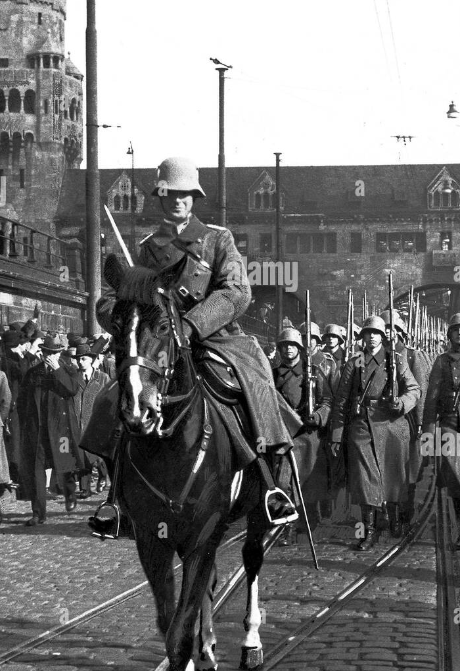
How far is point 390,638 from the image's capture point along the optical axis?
23.9 ft

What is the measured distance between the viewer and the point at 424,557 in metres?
10.6

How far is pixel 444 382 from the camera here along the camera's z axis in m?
11.7

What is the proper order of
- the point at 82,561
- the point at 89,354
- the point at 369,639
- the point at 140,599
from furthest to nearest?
the point at 89,354
the point at 82,561
the point at 140,599
the point at 369,639

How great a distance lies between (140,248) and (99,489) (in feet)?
37.6

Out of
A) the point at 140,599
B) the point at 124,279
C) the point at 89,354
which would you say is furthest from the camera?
the point at 89,354

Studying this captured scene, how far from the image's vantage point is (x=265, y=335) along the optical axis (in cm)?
4500

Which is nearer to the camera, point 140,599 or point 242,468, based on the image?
point 242,468

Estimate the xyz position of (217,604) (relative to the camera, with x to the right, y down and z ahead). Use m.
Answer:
(-0.07, 1.60, 8.35)

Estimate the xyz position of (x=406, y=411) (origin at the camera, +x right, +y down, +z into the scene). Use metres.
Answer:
(1.51, 0.65, 11.95)

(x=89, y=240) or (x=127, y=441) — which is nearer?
(x=127, y=441)

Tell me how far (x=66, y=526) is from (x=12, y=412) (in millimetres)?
2302

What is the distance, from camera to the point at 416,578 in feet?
31.1

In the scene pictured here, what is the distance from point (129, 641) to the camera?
23.7ft

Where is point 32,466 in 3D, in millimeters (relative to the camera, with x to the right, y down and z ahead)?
(-1929, 1274, 13720)

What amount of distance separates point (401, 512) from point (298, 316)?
64079 millimetres

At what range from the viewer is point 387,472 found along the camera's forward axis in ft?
39.5

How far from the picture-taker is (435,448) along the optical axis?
1172cm

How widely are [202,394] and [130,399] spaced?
764 millimetres

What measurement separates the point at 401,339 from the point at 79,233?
204ft

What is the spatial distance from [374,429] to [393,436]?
21cm

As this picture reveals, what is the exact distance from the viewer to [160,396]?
18.3 feet

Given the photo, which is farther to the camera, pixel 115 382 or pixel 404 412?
pixel 404 412
